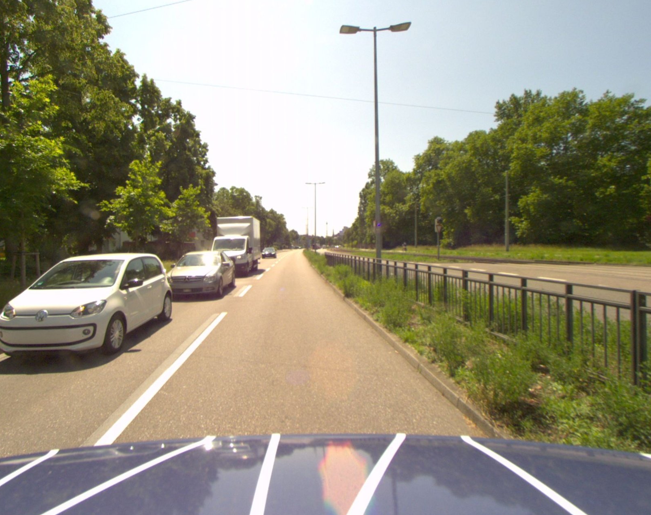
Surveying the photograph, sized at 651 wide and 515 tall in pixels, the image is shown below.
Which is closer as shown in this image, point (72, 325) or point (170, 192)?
point (72, 325)

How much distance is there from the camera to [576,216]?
57790 millimetres

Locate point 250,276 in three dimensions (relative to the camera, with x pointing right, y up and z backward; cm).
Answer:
(-432, -103, -2002)

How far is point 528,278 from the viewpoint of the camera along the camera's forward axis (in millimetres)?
18223

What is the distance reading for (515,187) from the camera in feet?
208

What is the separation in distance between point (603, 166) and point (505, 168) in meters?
14.4

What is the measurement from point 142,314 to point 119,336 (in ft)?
3.01

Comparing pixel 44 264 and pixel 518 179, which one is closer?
pixel 44 264

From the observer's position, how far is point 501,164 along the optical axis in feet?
236

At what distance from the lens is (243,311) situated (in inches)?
367

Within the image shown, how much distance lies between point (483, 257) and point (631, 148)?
41039mm

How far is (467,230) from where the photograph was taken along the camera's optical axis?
221 ft

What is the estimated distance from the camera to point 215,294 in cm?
1074

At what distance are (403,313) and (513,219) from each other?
58814 millimetres

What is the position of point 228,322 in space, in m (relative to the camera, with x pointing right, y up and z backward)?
(-2.22, -1.43, -7.97)

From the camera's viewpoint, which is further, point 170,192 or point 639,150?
point 639,150

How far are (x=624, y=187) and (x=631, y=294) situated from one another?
4905 cm

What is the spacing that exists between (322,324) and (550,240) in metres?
59.3

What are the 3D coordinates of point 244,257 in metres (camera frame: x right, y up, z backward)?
(-4.31, 0.00, -18.50)

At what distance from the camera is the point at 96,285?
6496mm

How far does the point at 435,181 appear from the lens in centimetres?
6914

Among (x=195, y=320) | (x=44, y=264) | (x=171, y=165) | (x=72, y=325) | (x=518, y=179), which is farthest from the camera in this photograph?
(x=518, y=179)

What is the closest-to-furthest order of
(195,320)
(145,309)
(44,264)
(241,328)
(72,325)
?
(72,325) < (145,309) < (241,328) < (195,320) < (44,264)
